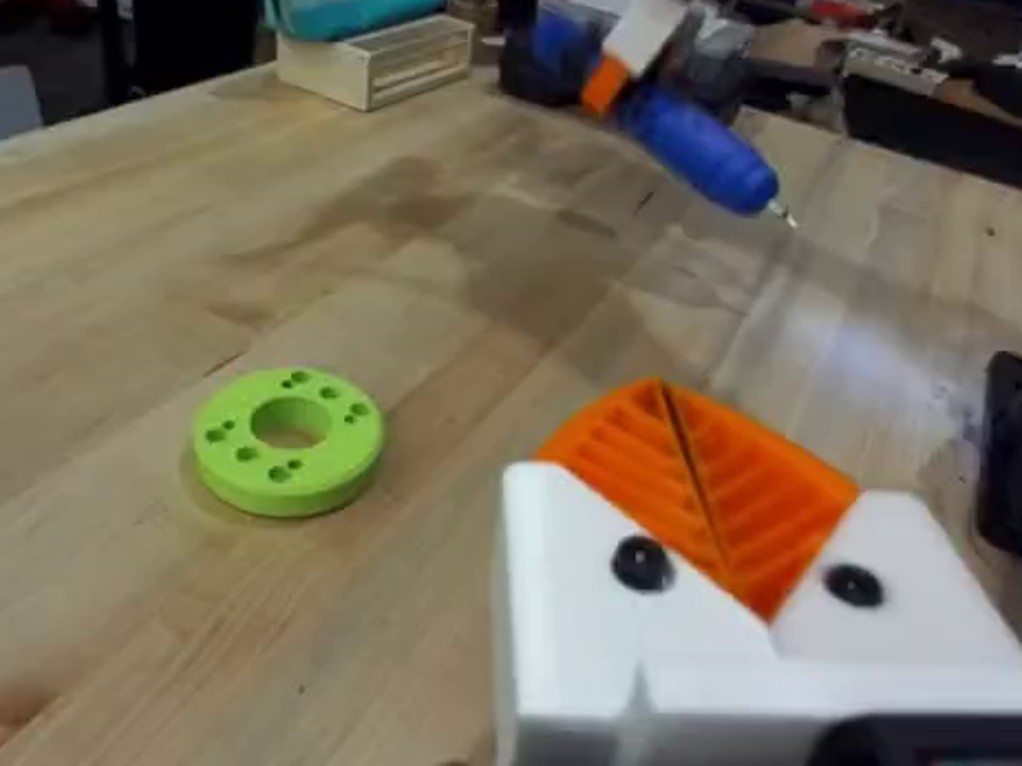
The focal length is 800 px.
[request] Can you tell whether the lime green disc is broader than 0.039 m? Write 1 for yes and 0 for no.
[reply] 1
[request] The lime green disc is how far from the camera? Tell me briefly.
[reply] 0.399 m.
